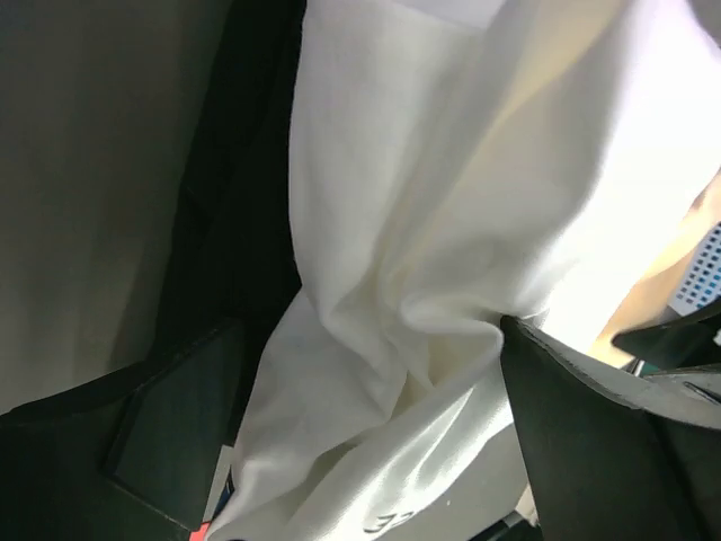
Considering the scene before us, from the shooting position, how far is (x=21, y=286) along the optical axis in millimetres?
145

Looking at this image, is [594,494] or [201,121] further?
[201,121]

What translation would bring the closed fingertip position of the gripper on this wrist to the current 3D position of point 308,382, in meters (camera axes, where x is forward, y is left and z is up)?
(-0.009, 0.020, -0.016)

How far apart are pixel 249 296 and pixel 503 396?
9.0 cm

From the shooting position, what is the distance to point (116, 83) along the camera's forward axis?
13.6cm

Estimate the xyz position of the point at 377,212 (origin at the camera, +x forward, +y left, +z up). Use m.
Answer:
(0.125, -0.003, 0.017)

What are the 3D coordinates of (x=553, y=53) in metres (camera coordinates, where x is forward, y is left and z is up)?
(0.122, -0.052, 0.061)

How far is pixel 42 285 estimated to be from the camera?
149 mm

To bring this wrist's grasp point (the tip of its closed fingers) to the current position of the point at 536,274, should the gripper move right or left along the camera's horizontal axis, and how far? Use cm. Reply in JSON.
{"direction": "right", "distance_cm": 5.1}

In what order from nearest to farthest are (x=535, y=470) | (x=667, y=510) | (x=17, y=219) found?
(x=667, y=510) → (x=535, y=470) → (x=17, y=219)

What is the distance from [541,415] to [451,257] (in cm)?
4.9

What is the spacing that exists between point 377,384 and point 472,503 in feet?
1.591

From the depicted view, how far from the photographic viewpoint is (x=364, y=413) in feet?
0.445

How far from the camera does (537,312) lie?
0.481 feet

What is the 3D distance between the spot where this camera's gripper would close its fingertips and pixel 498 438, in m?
0.400

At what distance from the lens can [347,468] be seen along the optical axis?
5.03 inches

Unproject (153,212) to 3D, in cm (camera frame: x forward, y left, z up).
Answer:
(15.9, 7.7, 2.1)

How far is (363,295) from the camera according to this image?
132 mm

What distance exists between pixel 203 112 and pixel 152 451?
104 millimetres

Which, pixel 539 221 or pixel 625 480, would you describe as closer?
pixel 625 480

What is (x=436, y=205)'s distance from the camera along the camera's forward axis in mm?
129

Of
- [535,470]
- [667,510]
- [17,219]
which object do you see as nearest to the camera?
[667,510]

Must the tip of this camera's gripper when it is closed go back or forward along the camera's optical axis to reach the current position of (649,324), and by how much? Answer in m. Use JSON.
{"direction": "forward", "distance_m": 0.294}

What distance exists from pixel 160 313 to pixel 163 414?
3.04 inches

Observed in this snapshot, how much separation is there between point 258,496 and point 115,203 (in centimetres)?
11.1

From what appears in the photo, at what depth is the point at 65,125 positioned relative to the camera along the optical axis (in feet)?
0.438
